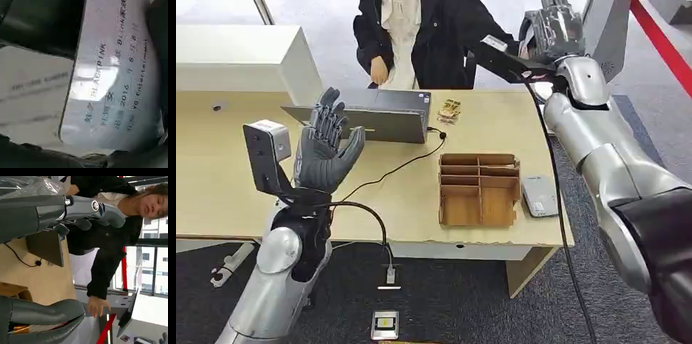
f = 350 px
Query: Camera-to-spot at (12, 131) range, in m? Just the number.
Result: 4.30
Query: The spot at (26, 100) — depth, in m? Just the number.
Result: 4.15
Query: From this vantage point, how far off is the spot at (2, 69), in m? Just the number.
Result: 4.44
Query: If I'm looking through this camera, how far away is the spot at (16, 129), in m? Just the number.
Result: 4.26
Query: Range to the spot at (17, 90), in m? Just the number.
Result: 4.25
